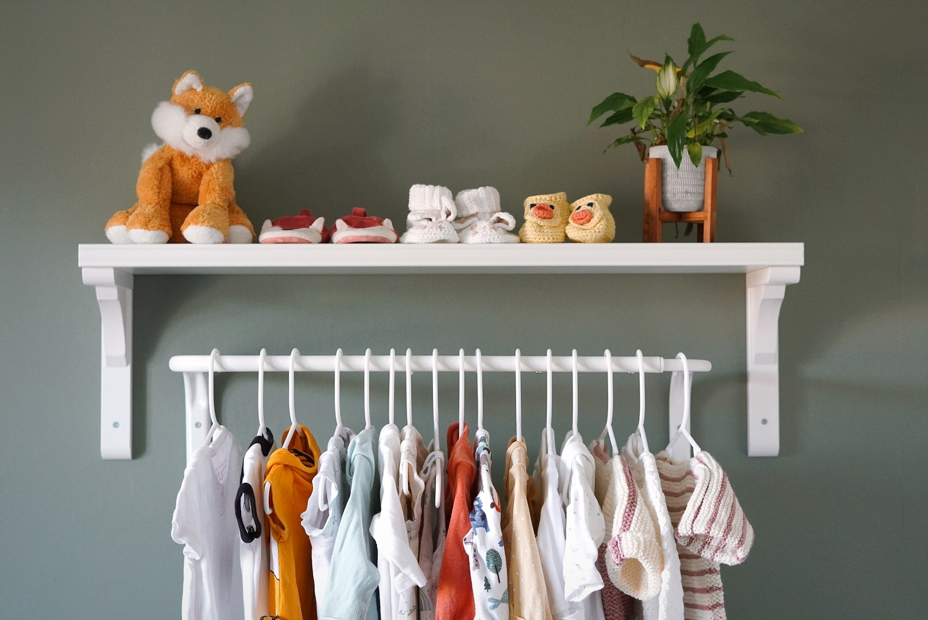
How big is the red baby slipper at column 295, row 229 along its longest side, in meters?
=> 0.107 m
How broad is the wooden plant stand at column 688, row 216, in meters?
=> 0.108 m
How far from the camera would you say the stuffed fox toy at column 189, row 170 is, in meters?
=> 1.548 m
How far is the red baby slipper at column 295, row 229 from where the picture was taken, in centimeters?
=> 150.0 cm
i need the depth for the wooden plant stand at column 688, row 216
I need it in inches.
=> 59.8 in
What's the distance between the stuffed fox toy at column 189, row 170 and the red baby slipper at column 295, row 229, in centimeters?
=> 20.4 cm
